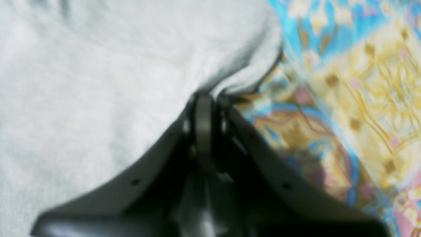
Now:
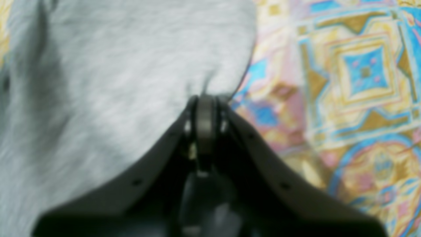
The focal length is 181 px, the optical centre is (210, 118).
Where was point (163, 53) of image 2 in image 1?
[54, 111]
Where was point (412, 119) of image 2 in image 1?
[286, 83]
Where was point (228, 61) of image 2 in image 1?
[106, 97]
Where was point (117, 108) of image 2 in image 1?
[31, 168]
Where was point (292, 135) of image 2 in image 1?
hidden
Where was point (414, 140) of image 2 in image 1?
[296, 101]
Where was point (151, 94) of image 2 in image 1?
[53, 147]
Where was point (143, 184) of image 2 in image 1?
on the gripper
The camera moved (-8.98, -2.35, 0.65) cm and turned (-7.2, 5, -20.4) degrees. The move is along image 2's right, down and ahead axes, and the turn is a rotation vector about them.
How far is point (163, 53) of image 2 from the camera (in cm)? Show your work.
Same point in image 1: (54, 111)
Lens distortion: small
Corrected for the turn = (54, 111) rotated by (7.2, -5, 20.4) degrees = (37, 23)
Parallax in x = 37 - 163 = -126 px
Pixels from centre = 37 - 210 = -173 px
Depth = (focal length * move right - pixels from centre * move ahead) / parallax = (181 * (-8.98) - (-173) * 0.65) / (-126) = (-1625.38 - (-112.45)) / (-126) = -1512.93 / (-126) = 12.0 cm
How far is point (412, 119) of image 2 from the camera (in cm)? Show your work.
Same point in image 1: (286, 83)
Lens distortion: small
Corrected for the turn = (286, 83) rotated by (7.2, -5, 20.4) degrees = (281, 87)
Parallax in x = 281 - 412 = -131 px
Pixels from centre = 281 - 210 = 71 px
Depth = (focal length * move right - pixels from centre * move ahead) / parallax = (181 * (-8.98) - 71 * 0.65) / (-131) = (-1625.38 - 46.15) / (-131) = -1671.53 / (-131) = 12.8 cm
